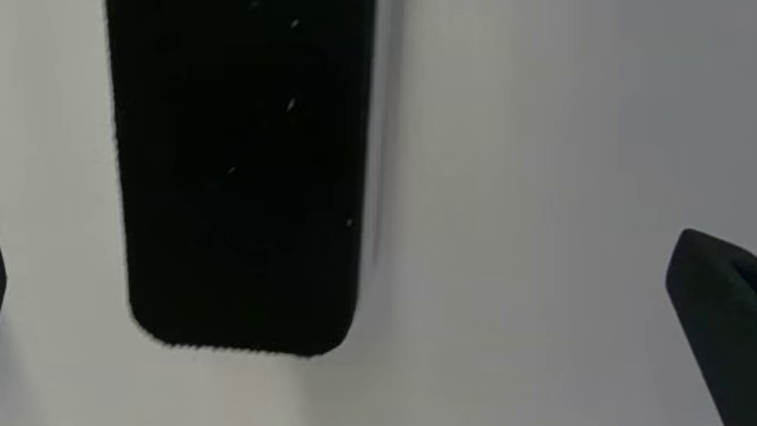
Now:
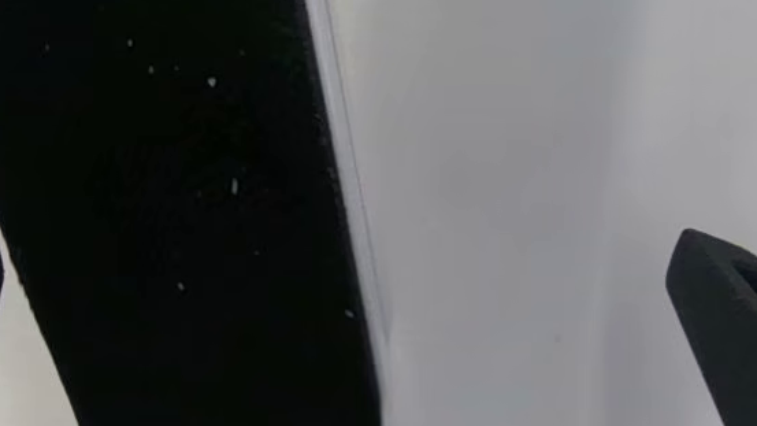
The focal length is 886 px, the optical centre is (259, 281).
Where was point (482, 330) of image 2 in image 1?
[455, 214]
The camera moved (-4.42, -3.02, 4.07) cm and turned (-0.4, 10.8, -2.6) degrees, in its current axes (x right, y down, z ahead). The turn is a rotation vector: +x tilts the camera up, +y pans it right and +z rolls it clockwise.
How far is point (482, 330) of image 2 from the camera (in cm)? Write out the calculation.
In image 1: (455, 214)
Lens distortion: small
Without the rotation = (455, 214) rotated by (0.4, -10.8, 2.6) degrees = (288, 214)
Shift in x = 288 - 482 = -194 px
Pixels from centre = 288 - 259 = 29 px
Depth = (focal length × move right - pixels from centre × move ahead) / shift = (886 × (-4.42) - 29 × 4.07) / (-194) = (-3916.12 - 118.03) / (-194) = -4034.15 / (-194) = 20.8 cm
